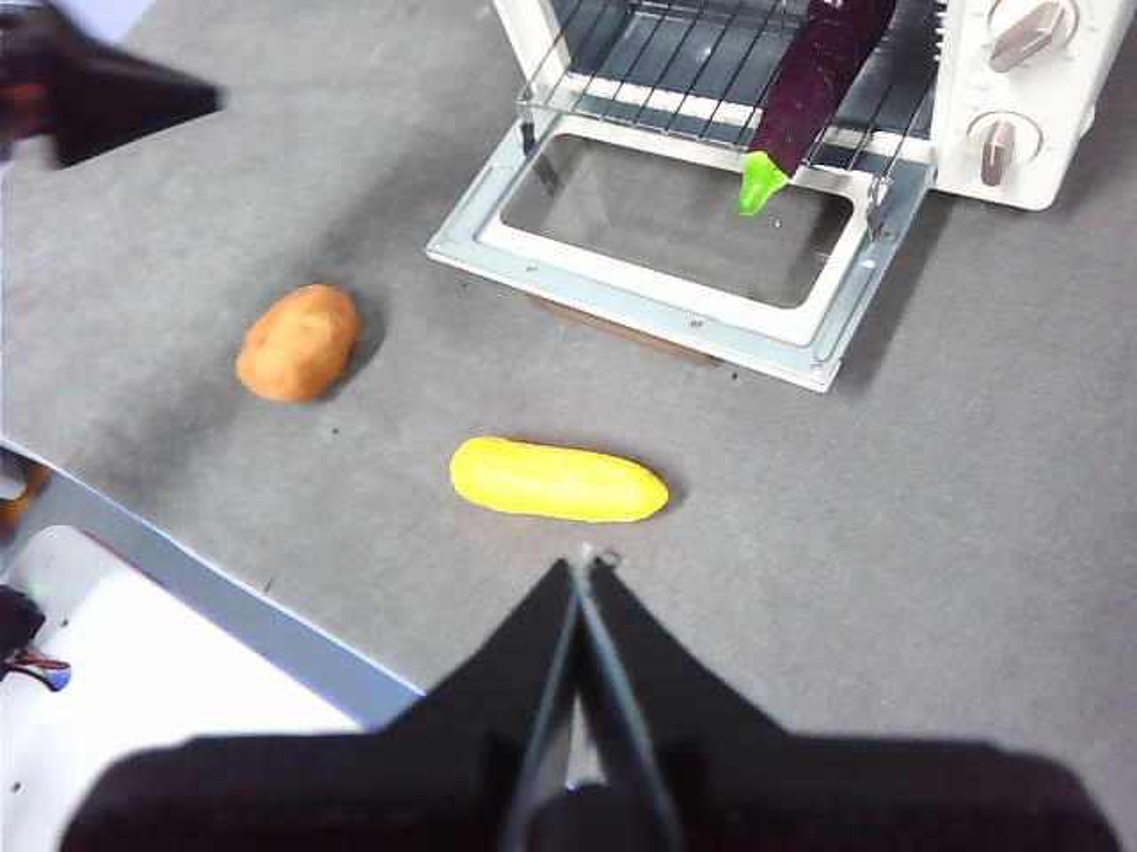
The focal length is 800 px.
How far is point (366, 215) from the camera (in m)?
0.650
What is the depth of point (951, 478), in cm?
44.1
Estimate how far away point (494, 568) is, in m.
0.491
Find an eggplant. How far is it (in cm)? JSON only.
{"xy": [818, 80], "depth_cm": 43.9}
